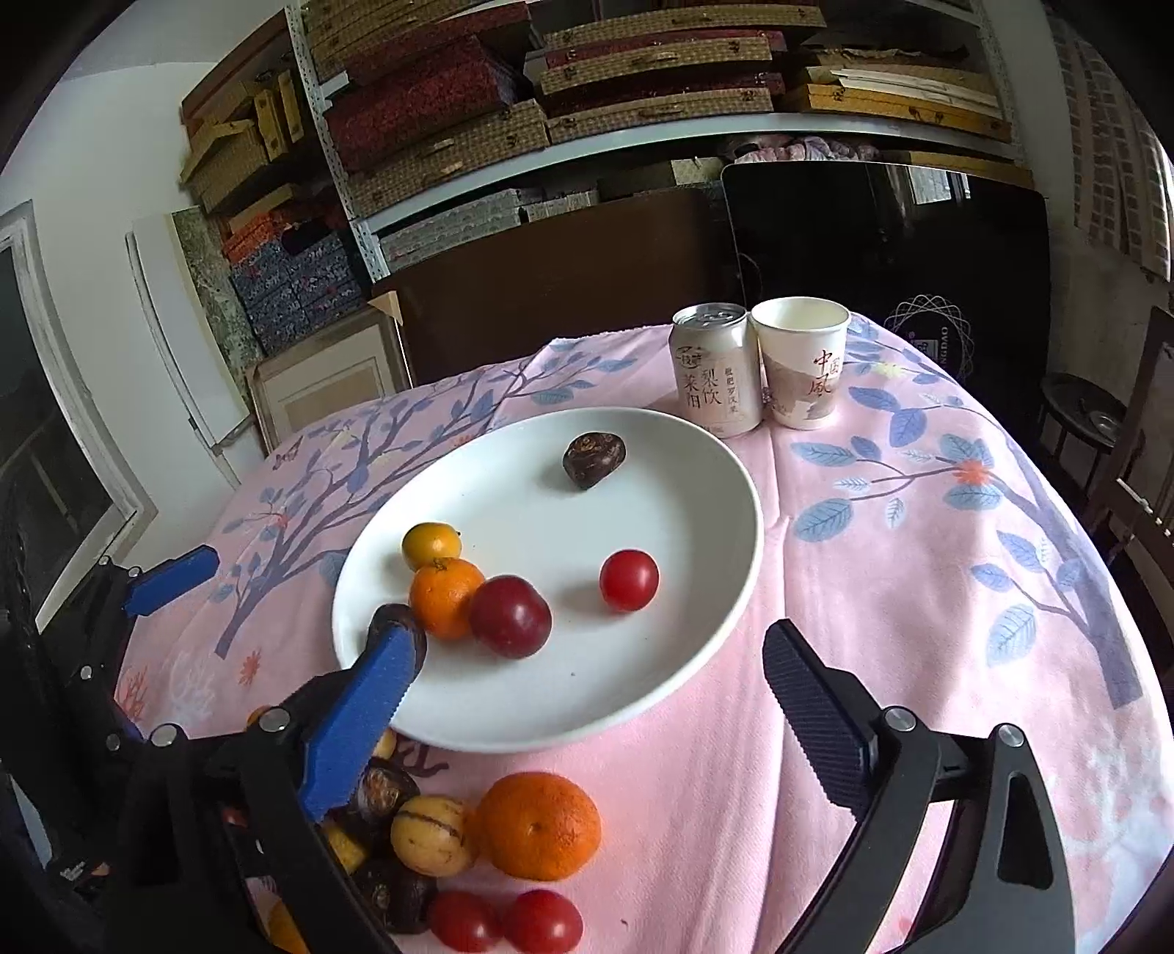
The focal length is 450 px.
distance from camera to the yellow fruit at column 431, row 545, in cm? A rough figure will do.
~26 centimeters
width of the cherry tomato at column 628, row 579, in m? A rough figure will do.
~0.03 meters
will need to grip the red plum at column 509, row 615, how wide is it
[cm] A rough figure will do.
~4 centimeters
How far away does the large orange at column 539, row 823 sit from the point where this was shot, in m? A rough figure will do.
~0.13 meters
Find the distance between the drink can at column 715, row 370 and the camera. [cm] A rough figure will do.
~29 centimeters
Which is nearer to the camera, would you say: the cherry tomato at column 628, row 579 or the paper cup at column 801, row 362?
The cherry tomato
